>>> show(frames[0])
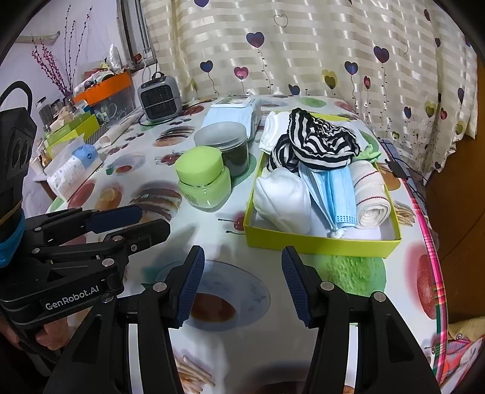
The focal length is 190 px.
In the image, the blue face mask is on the right.
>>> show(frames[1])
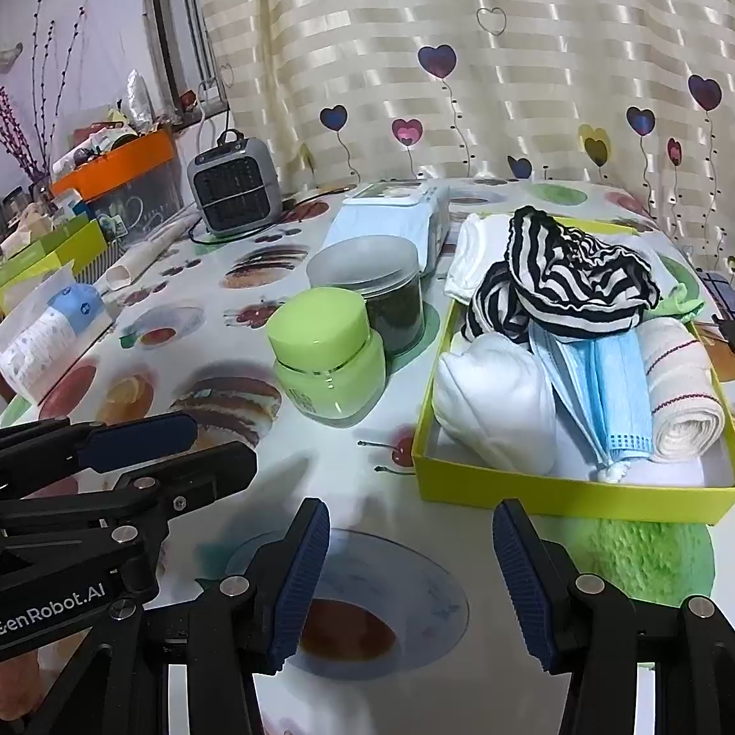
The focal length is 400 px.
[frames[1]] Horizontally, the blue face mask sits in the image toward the right.
